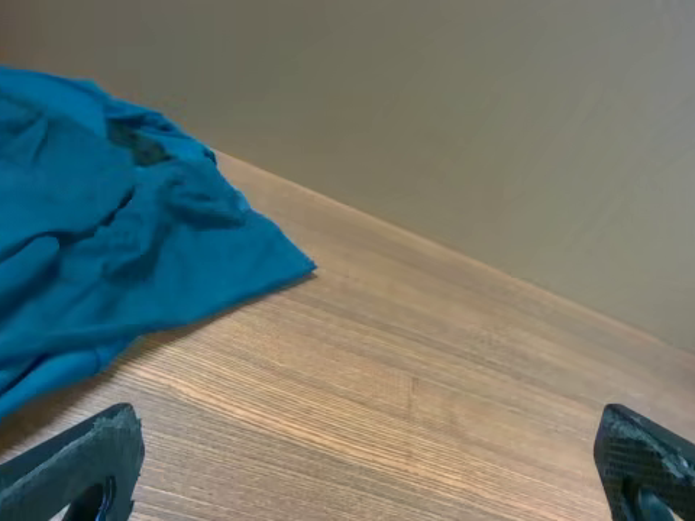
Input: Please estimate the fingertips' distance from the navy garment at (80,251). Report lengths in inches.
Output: About 10.6 inches
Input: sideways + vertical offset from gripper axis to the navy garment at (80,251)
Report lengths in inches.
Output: Left: 7.1 inches, then down: 1.9 inches
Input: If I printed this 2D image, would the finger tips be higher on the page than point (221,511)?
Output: Yes
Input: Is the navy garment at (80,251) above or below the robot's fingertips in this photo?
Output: Above
